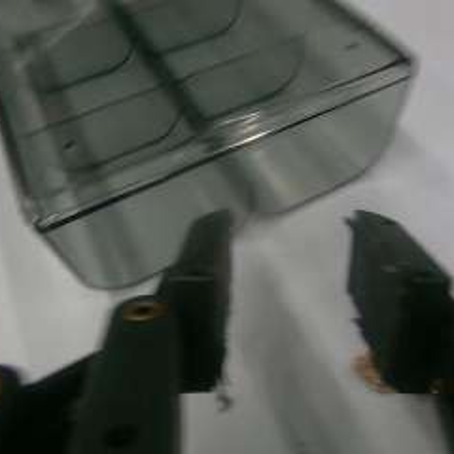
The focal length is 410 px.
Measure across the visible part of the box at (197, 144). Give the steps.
Real span ~ 12.8 cm
Opposite edges: (4, 144), (386, 144)
Span in pixels = 386 - 4 = 382 px
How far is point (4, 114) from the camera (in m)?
0.125
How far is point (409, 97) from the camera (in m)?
0.194
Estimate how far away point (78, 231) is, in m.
0.107
